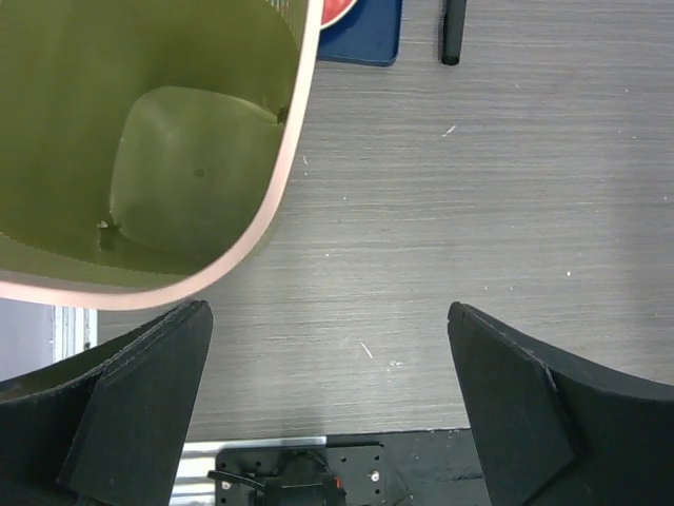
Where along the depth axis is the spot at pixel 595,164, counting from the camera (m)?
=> That's 0.541 m.
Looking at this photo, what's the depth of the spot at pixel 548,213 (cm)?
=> 53.3 cm or so.
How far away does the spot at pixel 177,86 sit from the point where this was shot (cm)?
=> The depth is 48.5 cm.
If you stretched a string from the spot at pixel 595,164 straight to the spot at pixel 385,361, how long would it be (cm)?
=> Close to 37.7 cm.
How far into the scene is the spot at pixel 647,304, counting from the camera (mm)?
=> 541 mm.
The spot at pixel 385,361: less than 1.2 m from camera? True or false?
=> true
